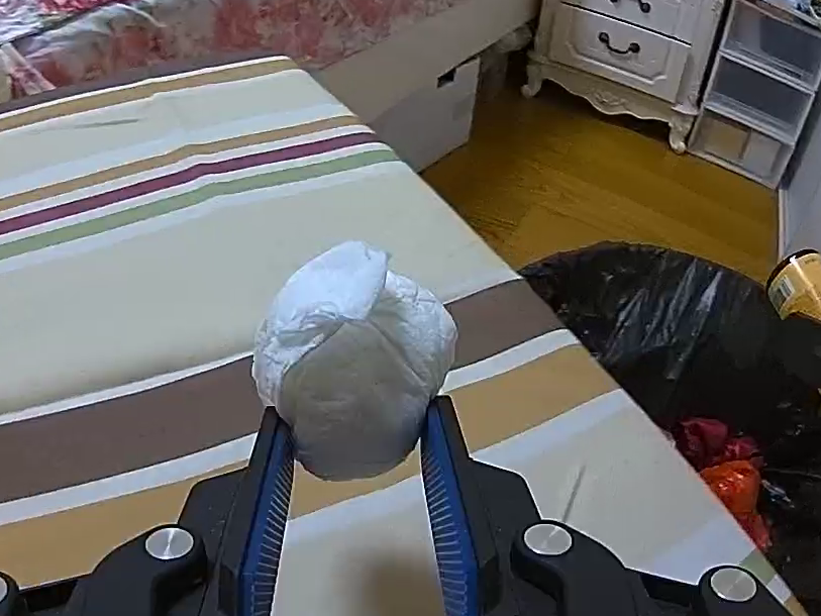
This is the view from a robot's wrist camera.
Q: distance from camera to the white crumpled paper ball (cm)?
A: 11.0 centimetres
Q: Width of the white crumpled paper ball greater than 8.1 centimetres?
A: no
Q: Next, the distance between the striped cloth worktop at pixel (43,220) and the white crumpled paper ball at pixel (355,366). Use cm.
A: 21.2 centimetres
